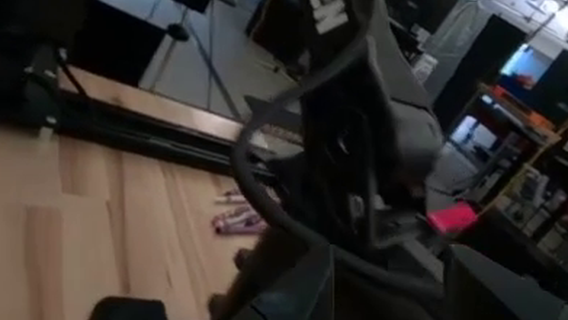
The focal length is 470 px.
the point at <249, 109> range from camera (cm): 333.1
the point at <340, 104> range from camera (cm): 23.5
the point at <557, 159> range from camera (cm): 248.8
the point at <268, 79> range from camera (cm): 412.2
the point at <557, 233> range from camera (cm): 273.7
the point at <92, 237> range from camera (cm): 45.7
